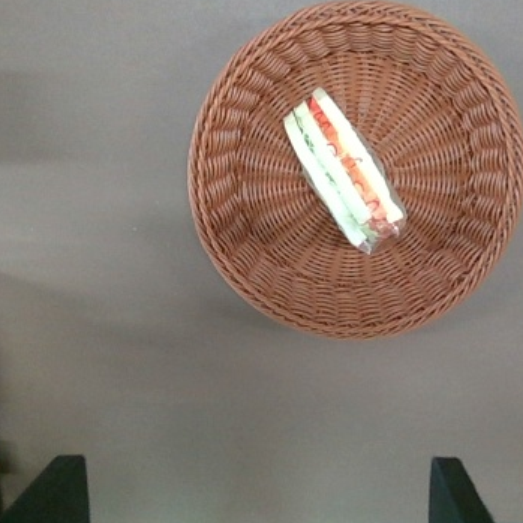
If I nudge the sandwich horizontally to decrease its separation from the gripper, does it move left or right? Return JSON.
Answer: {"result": "left"}
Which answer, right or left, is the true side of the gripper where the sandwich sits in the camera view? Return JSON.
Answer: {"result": "right"}
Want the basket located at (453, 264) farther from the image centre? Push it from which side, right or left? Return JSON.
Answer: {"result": "left"}
